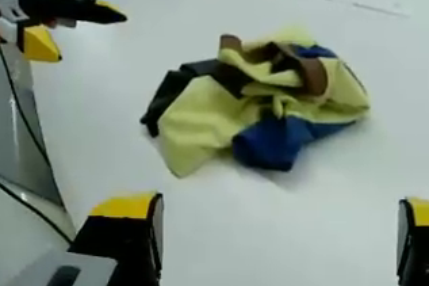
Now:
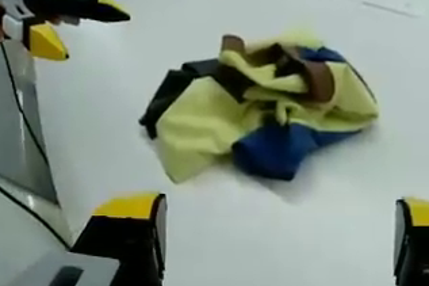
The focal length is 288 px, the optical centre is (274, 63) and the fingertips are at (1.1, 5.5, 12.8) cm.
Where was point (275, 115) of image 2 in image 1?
[272, 109]
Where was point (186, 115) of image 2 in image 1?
[186, 112]
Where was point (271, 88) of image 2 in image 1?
[268, 83]
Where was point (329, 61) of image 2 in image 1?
[322, 57]
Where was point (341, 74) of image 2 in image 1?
[334, 69]
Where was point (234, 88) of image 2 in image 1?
[233, 86]
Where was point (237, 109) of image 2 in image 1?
[236, 104]
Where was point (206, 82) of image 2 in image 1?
[205, 80]
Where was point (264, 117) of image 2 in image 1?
[262, 111]
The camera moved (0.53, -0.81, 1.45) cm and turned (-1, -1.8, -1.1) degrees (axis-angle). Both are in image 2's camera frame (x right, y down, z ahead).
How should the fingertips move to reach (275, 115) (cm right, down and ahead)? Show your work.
In image 1: (272, 109)
Lens distortion: too large to triangulate
Depth: about 27.2 cm
Right of the camera = (x - centre x) * depth / focal length = (275 - 274) * 27.2 / 288 = 0.1 cm
Down from the camera = (y - centre y) * depth / focal length = (115 - 63) * 27.2 / 288 = 4.9 cm
From the fingertips = (right, down, depth) - fingertips = (0.1, 4.9, 27.2) - (1.1, 5.5, 12.8) = (-1.0, -0.6, 14.4) cm
If I closed now, would that point be between the fingertips? no
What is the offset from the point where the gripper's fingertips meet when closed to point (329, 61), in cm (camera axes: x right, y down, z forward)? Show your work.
In image 1: (322, 57)
Lens distortion: small
With the camera's turn undone = (322, 57) rotated by (1, 1.8, 1.1) degrees = (332, 53)
Disparity in y = 53 - 61 = -8 px, too small to triangulate
Depth: about 27.9 cm
Right of the camera = (x - centre x) * depth / focal length = (329 - 274) * 27.9 / 288 = 5.3 cm
Down from the camera = (y - centre y) * depth / focal length = (61 - 63) * 27.9 / 288 = -0.2 cm
From the fingertips = (right, down, depth) - fingertips = (5.3, -0.2, 27.9) - (1.1, 5.5, 12.8) = (4.2, -5.7, 15.1) cm
If I closed now, would that point be between the fingertips? no
